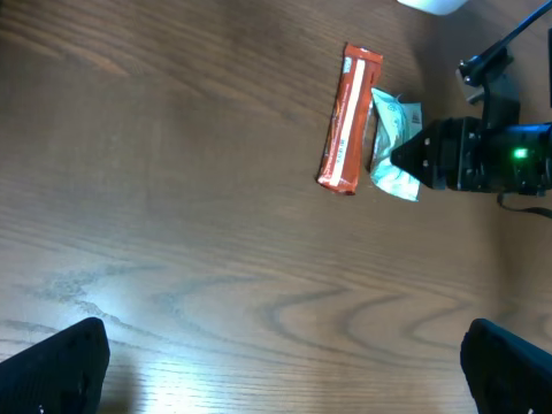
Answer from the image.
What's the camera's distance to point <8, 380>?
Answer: 7 cm
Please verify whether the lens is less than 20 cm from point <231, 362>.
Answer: No
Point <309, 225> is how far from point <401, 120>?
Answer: 17 cm
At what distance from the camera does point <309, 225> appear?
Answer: 44 cm
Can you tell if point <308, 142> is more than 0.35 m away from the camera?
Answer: Yes
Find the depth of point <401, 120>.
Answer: 45 cm
